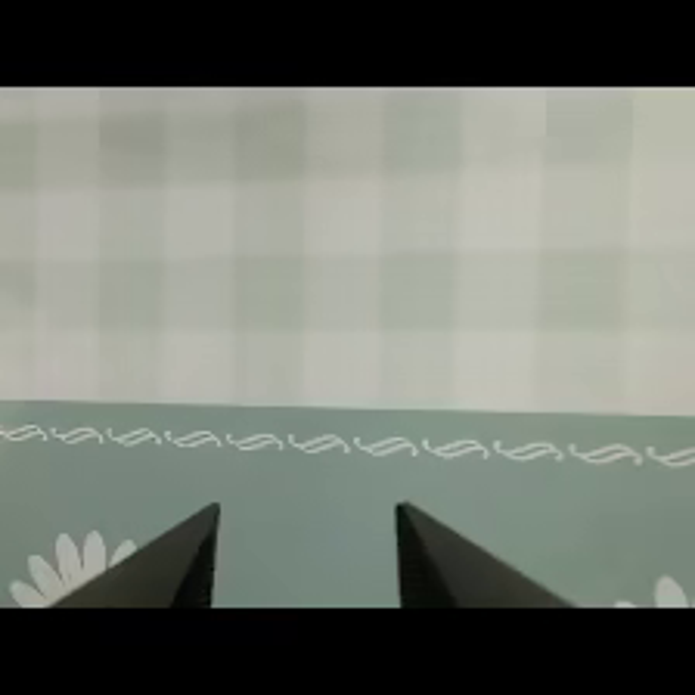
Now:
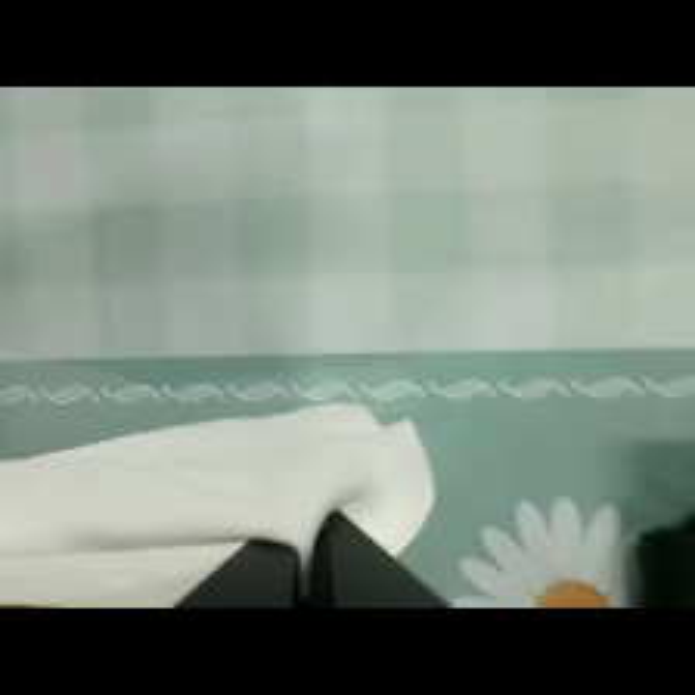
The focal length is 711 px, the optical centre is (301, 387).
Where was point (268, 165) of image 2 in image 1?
[411, 207]
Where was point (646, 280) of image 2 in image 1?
out of view
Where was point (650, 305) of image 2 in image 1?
out of view
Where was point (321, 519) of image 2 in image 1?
moved
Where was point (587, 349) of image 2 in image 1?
out of view
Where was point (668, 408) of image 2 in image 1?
out of view
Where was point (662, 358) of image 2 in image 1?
out of view
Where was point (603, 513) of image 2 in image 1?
out of view
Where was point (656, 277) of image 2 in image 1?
out of view
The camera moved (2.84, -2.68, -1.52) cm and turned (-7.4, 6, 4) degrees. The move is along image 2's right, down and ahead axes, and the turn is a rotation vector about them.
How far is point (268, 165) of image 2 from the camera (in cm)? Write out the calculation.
Match in image 1: (411, 207)
Lens distortion: small
Corrected for the turn = (411, 207) rotated by (7.4, -6, -4) degrees = (322, 103)
Disparity in y = 103 - 165 = -62 px
Pixels from centre = 103 - 387 = -284 px
Depth = (focal length · move down - pixels from centre · move ahead) / disparity = (711 · (-2.68) - (-284) · (-1.52)) / (-62) = (-1905.48 - 431.68) / (-62) = -2337.16 / (-62) = 37.7 cm
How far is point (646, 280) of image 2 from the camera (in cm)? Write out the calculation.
Match in image 1: out of view, so can't triangulate
Depth by eye ≈ 35.2 cm
